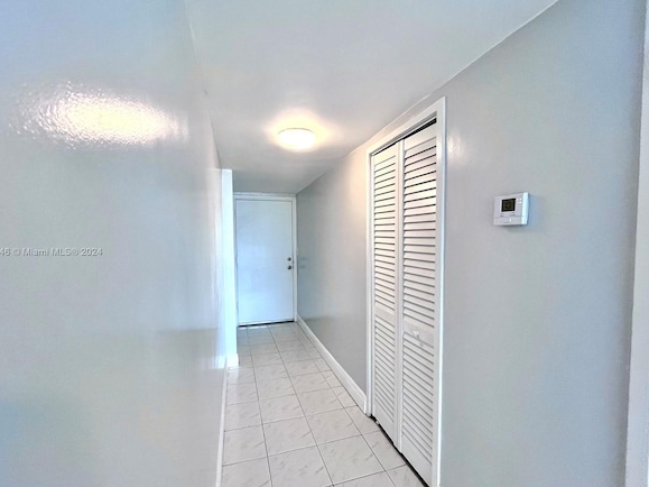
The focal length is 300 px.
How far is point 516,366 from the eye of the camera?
1.06m

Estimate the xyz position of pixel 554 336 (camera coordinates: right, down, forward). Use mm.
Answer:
(700, 284, 940)

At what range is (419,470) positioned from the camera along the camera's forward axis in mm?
1655

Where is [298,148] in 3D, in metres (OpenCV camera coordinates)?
(-0.19, -0.70, 2.26)

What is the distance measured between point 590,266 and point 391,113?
1216 millimetres

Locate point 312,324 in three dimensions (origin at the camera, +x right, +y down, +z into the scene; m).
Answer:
(-0.16, 1.04, 3.84)

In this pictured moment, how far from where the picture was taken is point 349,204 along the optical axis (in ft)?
8.39

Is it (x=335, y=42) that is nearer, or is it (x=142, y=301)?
(x=142, y=301)

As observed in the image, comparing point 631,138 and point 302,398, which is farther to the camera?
point 302,398

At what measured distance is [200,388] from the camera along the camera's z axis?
3.73ft

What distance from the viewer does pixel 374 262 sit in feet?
7.06

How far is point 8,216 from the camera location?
0.77 ft

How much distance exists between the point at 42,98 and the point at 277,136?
188 cm

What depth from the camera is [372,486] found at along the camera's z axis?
5.25 feet

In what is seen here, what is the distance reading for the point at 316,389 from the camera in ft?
8.61

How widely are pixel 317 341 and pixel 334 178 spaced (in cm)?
188

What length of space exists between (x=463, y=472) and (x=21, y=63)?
1776mm

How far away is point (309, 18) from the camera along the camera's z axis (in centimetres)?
98

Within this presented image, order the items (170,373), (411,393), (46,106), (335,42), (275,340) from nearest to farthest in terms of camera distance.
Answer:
(46,106), (170,373), (335,42), (411,393), (275,340)

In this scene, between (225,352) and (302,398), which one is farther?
(225,352)

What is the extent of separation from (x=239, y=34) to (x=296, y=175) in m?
2.26

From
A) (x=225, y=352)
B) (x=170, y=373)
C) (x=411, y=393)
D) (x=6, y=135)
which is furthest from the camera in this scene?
(x=225, y=352)

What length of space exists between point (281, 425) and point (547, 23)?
2.48 m
